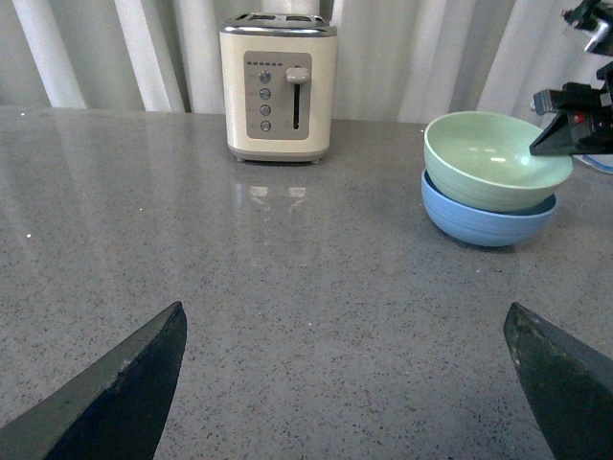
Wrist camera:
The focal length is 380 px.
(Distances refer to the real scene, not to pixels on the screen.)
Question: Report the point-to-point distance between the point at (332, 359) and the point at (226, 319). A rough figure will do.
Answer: Roughly 9 cm

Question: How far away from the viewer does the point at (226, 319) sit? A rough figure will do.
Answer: Roughly 31 cm

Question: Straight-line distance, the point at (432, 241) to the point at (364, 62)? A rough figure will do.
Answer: Roughly 48 cm

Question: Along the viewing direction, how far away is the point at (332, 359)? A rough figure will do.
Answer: Roughly 28 cm

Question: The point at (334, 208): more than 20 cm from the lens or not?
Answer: Yes

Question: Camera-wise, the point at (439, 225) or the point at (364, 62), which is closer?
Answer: The point at (439, 225)

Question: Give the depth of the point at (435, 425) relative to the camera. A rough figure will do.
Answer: Roughly 24 cm

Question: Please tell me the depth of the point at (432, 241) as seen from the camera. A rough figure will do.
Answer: Roughly 42 cm

